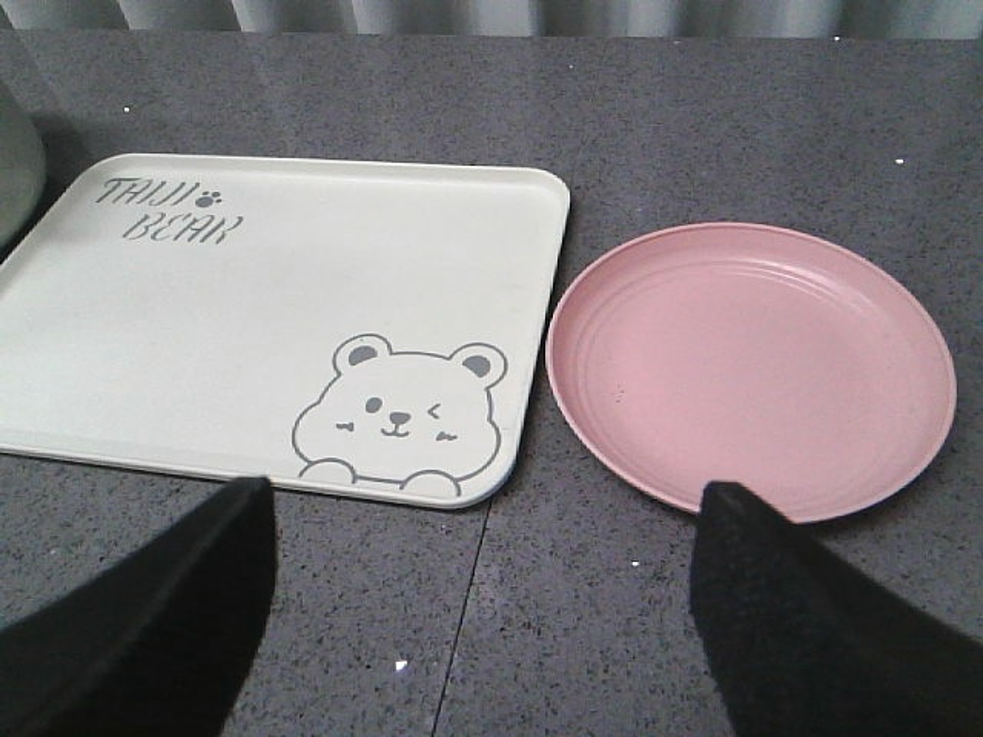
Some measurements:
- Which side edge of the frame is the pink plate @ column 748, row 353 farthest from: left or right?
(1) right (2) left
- (2) left
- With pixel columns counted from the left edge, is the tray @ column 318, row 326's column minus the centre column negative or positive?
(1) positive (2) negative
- (2) negative
